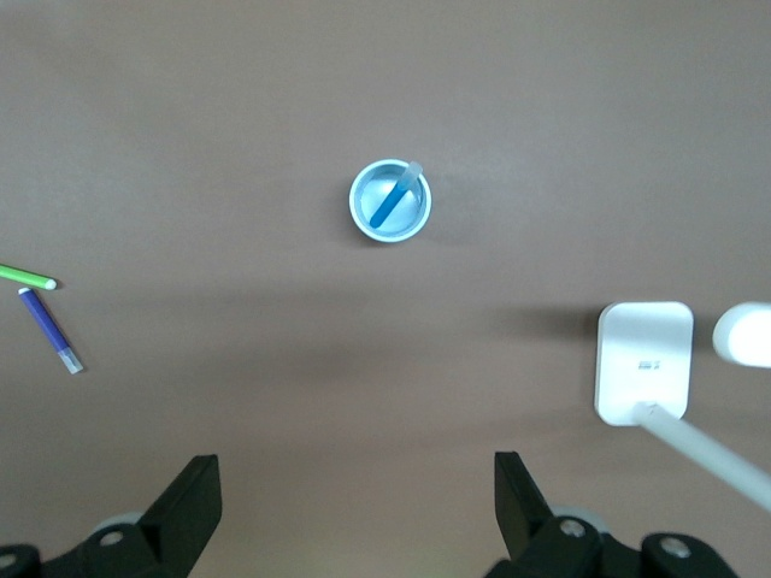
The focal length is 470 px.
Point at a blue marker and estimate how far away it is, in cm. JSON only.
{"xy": [28, 295], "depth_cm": 62.1}
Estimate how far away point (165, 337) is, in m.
0.638
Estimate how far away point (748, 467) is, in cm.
42.5
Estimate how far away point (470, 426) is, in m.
0.647
